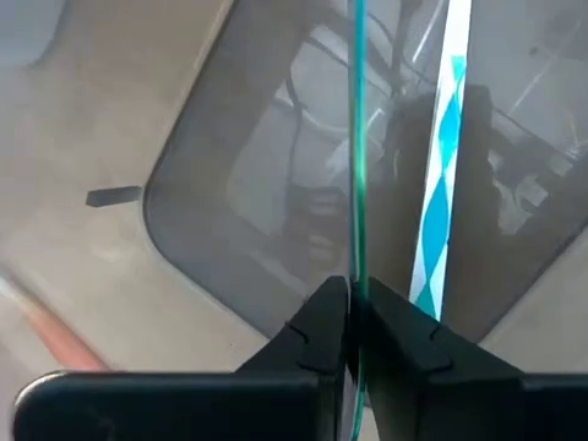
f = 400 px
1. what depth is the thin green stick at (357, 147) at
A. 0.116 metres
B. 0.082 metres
A. 0.116 metres
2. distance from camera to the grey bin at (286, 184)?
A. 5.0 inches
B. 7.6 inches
A. 5.0 inches
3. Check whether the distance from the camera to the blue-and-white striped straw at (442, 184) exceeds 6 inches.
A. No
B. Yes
A. No
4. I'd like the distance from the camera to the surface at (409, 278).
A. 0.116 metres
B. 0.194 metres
A. 0.116 metres
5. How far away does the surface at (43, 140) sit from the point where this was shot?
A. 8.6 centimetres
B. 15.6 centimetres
B. 15.6 centimetres
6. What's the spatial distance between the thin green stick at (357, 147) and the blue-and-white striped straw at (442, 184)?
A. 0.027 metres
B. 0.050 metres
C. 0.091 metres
A. 0.027 metres
